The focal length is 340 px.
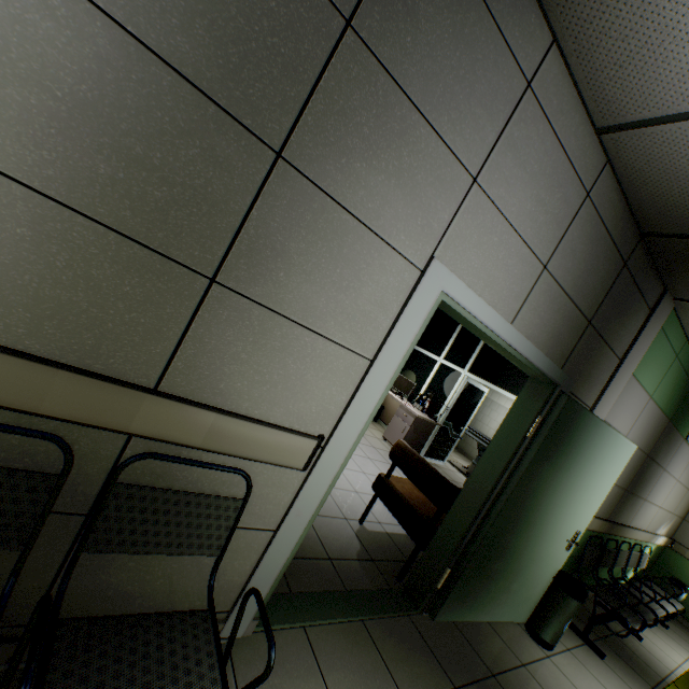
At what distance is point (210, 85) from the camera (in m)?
1.03

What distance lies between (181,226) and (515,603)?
158 inches

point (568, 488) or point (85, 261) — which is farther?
point (568, 488)

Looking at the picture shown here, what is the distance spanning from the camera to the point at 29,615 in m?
1.28

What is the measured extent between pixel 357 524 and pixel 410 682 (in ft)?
4.66

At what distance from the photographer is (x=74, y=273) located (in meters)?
1.02

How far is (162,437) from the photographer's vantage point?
1.25 m

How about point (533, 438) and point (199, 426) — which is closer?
point (199, 426)

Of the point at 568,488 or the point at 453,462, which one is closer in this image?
the point at 568,488

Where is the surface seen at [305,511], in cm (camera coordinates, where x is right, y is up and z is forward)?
(-20, -85, 175)

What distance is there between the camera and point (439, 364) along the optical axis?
7605 millimetres

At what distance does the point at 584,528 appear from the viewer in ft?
10.8

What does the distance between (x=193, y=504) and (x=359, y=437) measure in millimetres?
815

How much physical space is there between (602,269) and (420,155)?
1774 millimetres

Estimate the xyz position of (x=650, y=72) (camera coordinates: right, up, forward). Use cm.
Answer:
(131, 117, 148)

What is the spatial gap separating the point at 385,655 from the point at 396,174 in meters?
2.79

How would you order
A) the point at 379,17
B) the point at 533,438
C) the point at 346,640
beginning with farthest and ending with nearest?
the point at 533,438 → the point at 346,640 → the point at 379,17

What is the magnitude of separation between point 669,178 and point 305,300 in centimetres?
215

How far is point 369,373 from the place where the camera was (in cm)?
166

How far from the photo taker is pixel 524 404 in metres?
2.70

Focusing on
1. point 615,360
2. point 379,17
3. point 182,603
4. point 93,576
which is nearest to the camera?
point 379,17

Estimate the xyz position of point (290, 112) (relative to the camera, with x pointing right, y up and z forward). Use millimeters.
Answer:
(-182, 779, 1156)

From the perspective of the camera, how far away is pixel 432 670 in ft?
7.47
